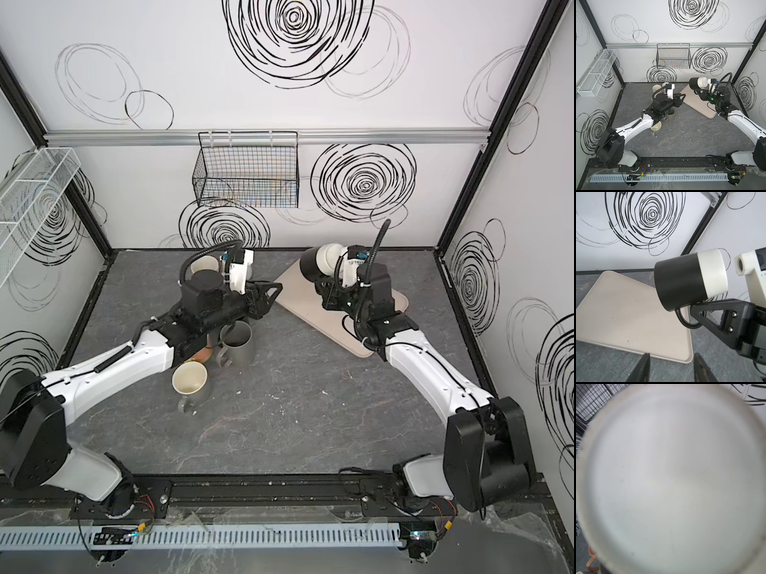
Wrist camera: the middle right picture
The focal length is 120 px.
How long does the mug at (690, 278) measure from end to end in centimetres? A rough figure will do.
10 centimetres
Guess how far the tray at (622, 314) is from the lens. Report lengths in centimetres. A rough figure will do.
39 centimetres
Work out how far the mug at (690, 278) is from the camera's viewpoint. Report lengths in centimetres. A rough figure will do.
17 centimetres
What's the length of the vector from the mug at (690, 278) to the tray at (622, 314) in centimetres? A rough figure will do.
30 centimetres
